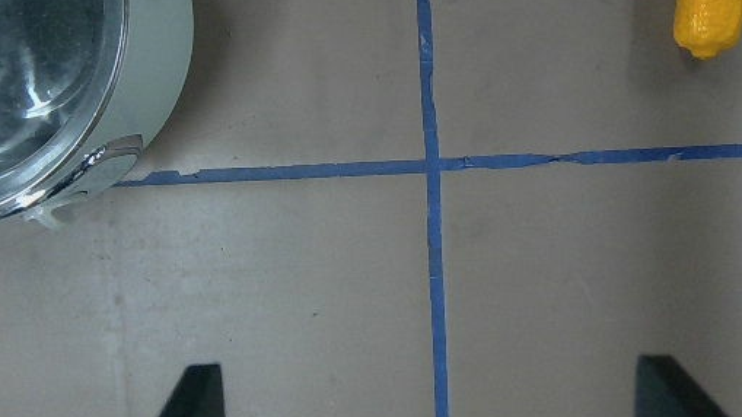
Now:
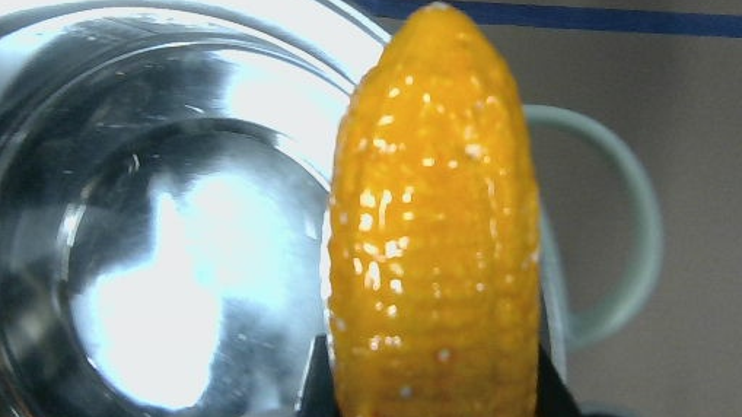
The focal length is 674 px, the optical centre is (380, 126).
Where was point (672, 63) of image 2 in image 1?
out of view
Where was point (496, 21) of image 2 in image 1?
out of view
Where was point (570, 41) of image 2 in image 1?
out of view
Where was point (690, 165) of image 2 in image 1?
out of view
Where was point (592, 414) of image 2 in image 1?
on the gripper
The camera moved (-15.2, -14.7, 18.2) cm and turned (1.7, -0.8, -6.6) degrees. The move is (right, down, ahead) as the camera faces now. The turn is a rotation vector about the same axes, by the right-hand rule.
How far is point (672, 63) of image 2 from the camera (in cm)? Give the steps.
Match in image 1: out of view, so can't triangulate
Depth by eye ≈ 31.0 cm
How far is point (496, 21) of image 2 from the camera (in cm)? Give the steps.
Match in image 1: out of view, so can't triangulate
Depth by eye ≈ 31.3 cm
